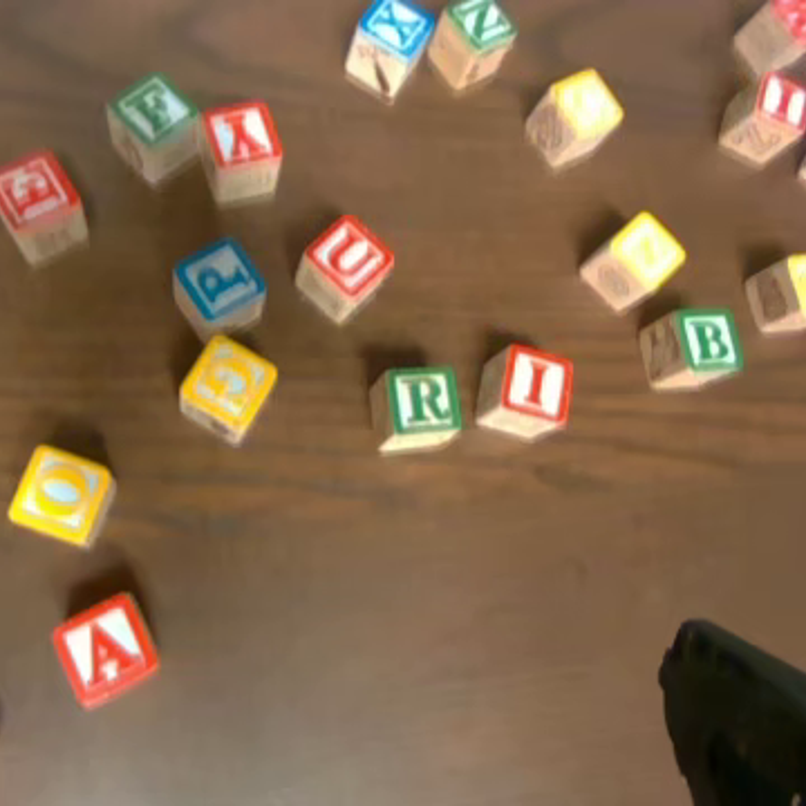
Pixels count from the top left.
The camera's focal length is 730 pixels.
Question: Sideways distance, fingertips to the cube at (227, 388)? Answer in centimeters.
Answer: 3.3 cm left

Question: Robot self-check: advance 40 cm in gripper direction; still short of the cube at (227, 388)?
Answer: no

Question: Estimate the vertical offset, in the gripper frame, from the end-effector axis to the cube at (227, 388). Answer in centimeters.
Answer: 5.0 cm down

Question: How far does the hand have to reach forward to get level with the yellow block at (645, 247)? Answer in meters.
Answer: 0.268 m

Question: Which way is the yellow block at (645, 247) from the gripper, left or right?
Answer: right

